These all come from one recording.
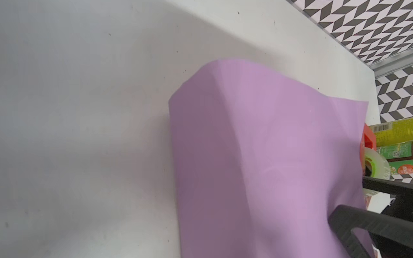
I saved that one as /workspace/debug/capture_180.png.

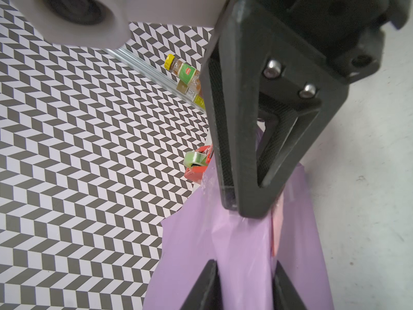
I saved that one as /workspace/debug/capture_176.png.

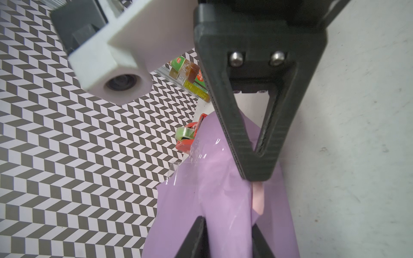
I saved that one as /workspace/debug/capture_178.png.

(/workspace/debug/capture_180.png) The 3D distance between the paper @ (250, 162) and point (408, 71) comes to 27.3 inches.
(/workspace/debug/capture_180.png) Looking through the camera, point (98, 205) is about 5.2 inches away.
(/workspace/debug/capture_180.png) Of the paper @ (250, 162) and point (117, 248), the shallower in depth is the paper @ (250, 162).
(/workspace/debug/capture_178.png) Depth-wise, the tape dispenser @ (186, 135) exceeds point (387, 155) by 9.0 inches.
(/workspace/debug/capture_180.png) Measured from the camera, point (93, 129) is 5.6 inches away.
